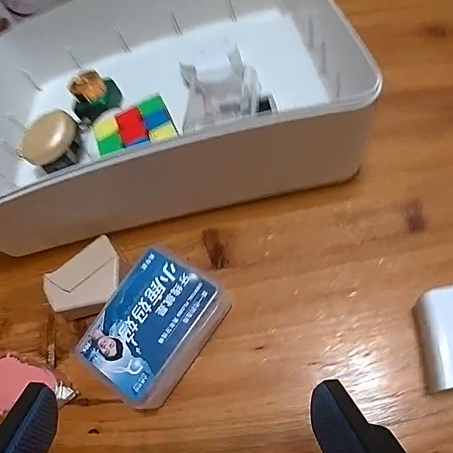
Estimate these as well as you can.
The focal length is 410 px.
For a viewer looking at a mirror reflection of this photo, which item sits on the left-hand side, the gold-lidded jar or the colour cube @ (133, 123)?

The colour cube

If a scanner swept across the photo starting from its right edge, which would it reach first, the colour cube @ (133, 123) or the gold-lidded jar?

The colour cube

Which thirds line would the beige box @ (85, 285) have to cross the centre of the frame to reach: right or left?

Right

